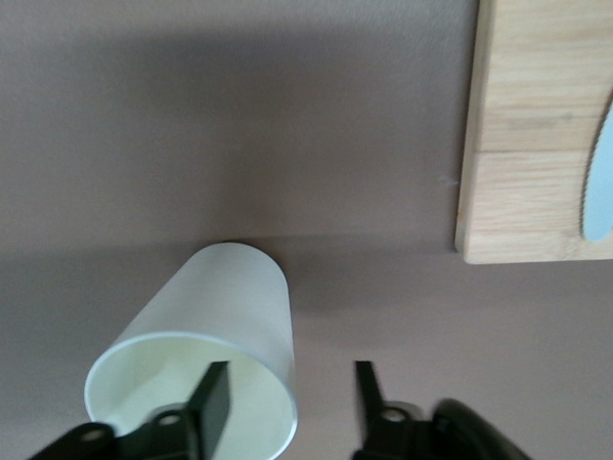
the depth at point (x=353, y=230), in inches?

About 7.6 inches from the camera.

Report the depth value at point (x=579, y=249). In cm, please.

It's roughly 17.9 centimetres from the lens.

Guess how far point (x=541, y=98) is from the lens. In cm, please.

I'd say 15.1 centimetres.

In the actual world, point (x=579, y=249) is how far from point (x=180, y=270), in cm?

Roughly 18.4 centimetres in a straight line.

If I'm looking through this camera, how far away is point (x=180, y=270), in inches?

7.1 inches, roughly.

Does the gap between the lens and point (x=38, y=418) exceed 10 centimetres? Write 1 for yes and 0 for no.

1

